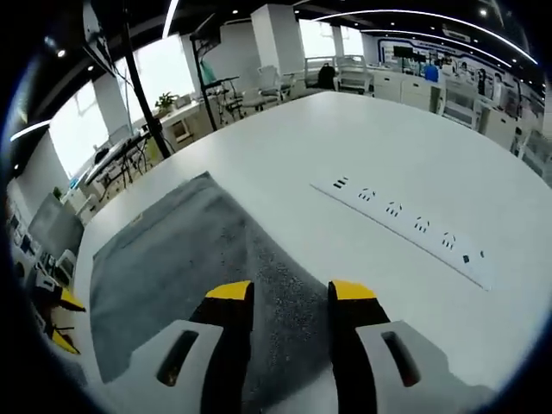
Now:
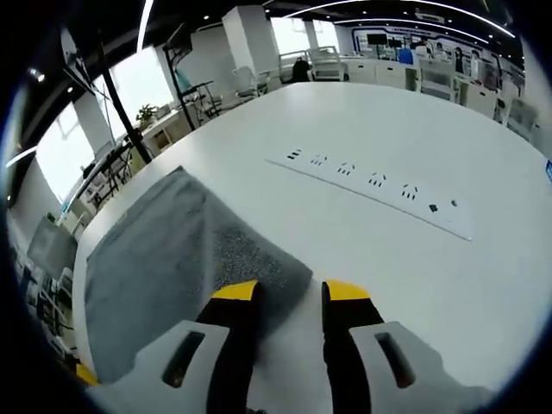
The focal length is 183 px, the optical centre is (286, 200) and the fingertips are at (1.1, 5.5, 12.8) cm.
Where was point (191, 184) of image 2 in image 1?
[220, 197]
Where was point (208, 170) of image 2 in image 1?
[230, 175]
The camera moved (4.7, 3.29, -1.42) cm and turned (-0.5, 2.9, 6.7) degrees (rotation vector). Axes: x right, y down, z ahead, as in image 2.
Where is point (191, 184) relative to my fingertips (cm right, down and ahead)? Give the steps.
Match in image 1: (220, 197)
Lens distortion: too large to triangulate
Estimated depth: about 27.8 cm
Right of the camera: about -15.8 cm
Down from the camera: about -2.8 cm
From the fingertips = (right, down, depth) - fingertips = (-15.8, -2.8, 27.8) - (1.1, 5.5, 12.8) = (-16.9, -8.3, 15.0) cm
Between the fingers? no
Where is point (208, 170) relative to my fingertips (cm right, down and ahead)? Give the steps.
Match in image 1: (230, 175)
Lens distortion: too large to triangulate
Estimated depth: about 30.2 cm
Right of the camera: about -13.8 cm
Down from the camera: about -5.4 cm
From the fingertips = (right, down, depth) - fingertips = (-13.8, -5.4, 30.2) - (1.1, 5.5, 12.8) = (-14.9, -10.9, 17.4) cm
Between the fingers? no
